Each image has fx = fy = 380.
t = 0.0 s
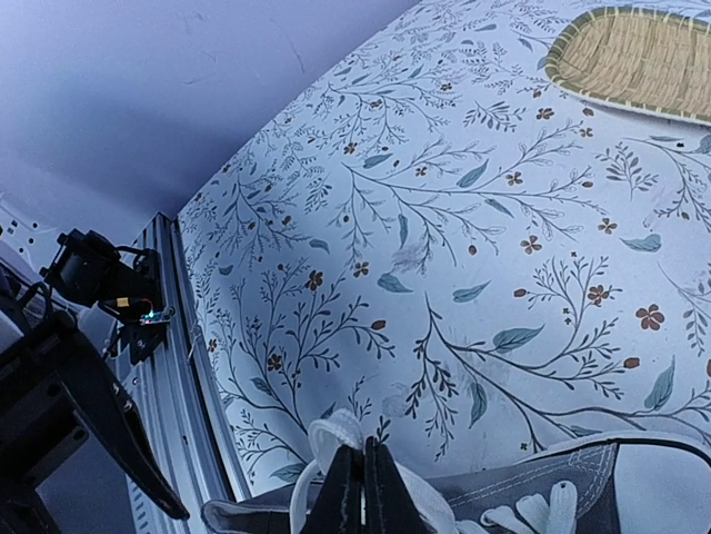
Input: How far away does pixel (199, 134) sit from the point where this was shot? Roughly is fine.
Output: about 59 cm
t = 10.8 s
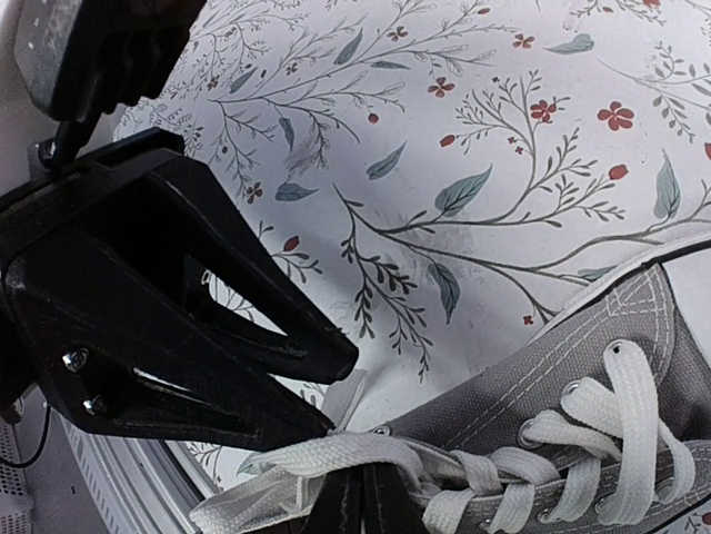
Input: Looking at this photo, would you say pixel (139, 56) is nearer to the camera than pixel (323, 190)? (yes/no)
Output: yes
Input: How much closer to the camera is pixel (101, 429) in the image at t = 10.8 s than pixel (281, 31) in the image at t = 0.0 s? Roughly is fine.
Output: 47 cm
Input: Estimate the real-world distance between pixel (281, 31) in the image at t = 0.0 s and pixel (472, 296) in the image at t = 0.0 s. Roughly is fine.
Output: about 56 cm
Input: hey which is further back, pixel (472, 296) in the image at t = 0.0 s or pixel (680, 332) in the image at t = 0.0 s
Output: pixel (472, 296) in the image at t = 0.0 s
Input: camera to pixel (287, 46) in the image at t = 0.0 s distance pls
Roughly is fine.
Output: about 57 cm
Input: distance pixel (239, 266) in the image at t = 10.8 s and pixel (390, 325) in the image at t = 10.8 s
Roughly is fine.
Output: about 9 cm
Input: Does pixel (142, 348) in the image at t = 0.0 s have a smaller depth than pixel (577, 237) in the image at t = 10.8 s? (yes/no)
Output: no
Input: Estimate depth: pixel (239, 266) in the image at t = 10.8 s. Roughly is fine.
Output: about 10 cm
